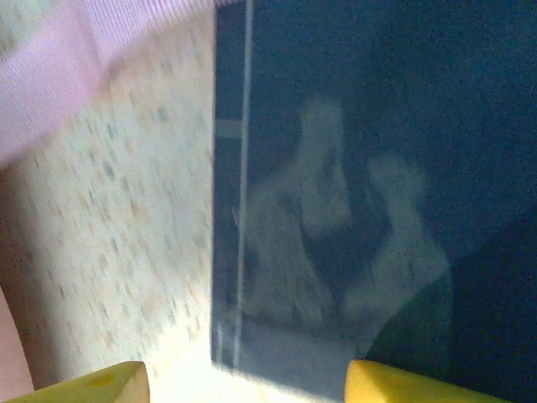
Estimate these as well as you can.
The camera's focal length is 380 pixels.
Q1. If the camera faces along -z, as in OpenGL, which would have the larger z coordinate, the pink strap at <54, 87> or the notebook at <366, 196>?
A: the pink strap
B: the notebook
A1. B

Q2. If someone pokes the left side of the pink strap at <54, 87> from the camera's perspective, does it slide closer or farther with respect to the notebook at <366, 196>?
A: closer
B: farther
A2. A

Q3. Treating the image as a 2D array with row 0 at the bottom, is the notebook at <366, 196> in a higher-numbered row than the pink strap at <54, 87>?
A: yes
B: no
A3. B

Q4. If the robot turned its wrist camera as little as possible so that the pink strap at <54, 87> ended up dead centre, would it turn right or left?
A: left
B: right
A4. A

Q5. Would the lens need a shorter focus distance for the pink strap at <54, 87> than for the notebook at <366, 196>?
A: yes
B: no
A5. B

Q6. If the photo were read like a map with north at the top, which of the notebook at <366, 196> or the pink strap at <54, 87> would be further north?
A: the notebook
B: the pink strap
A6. B

